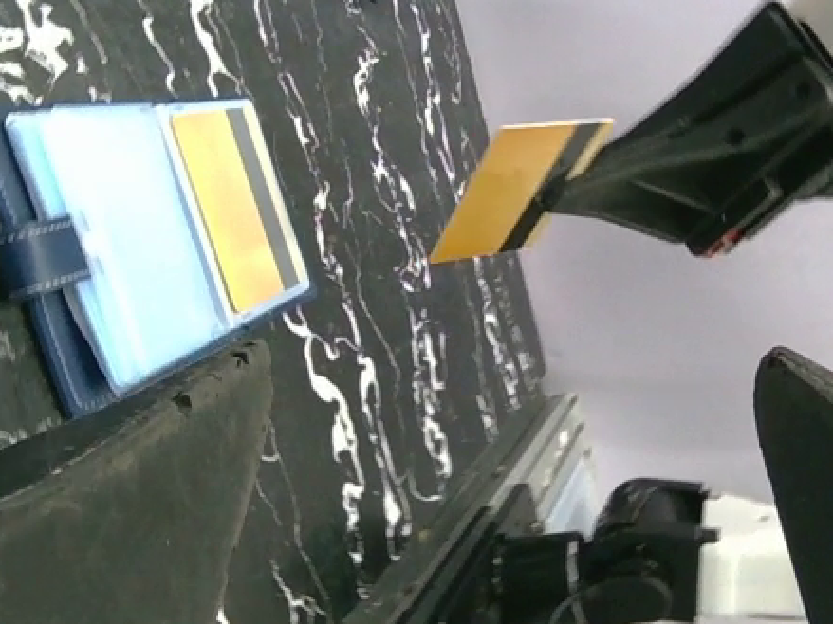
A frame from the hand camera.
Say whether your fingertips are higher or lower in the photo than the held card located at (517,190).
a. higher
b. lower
b
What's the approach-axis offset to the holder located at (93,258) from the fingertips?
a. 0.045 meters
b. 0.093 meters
b
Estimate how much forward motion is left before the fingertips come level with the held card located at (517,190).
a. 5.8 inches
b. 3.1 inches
a
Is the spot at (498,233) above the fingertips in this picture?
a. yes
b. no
a
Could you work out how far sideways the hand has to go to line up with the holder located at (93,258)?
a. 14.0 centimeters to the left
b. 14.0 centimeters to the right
a
